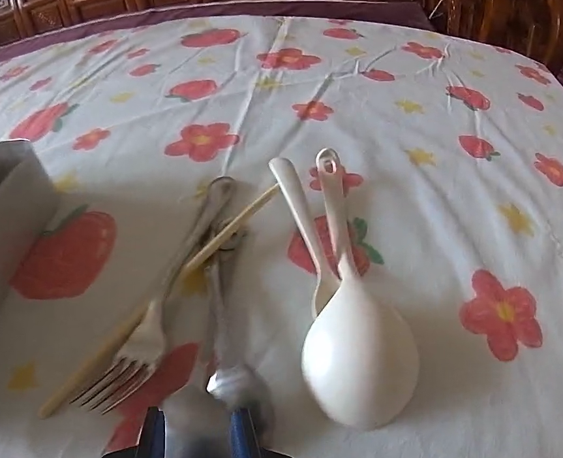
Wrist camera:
Q1. How far from the camera would you say the loose chopstick near column 111, row 345 is (metres)?
A1. 0.187 metres

Q2. Which has the lower depth value, the metal spoon near column 233, row 385 or the spot at pixel column 286, row 336?
A2. the metal spoon near column 233, row 385

Q3. How far into the scene is the spot at pixel column 535, row 268, counting from the camera (metres)?
A3. 0.224 metres

Q4. How far is the metal spoon near column 233, row 385 away from the loose chopstick near column 111, row 345 (metres)?
A4. 0.073 metres

